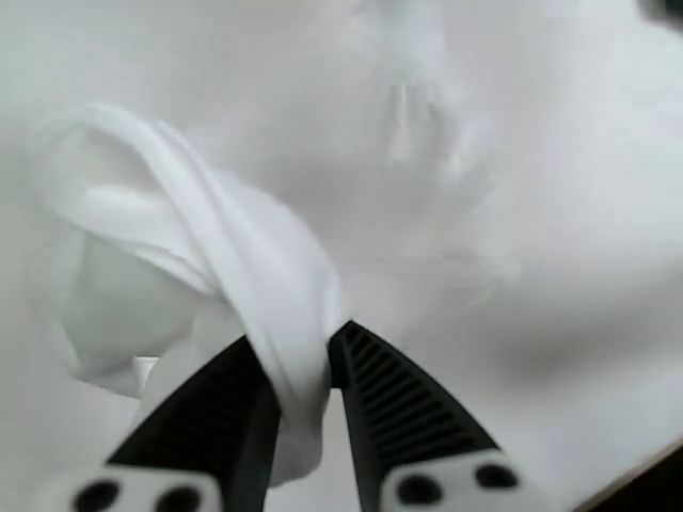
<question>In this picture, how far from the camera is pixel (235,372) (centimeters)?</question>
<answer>approximately 10.4 cm</answer>
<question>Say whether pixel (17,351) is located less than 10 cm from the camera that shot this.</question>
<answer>nope</answer>
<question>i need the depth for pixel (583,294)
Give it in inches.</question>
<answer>approximately 8.0 in</answer>
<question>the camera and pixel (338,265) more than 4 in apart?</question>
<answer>yep</answer>
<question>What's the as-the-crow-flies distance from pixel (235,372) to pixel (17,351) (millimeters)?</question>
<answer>approximately 171 mm</answer>
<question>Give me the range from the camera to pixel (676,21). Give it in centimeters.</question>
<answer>approximately 15.5 cm</answer>
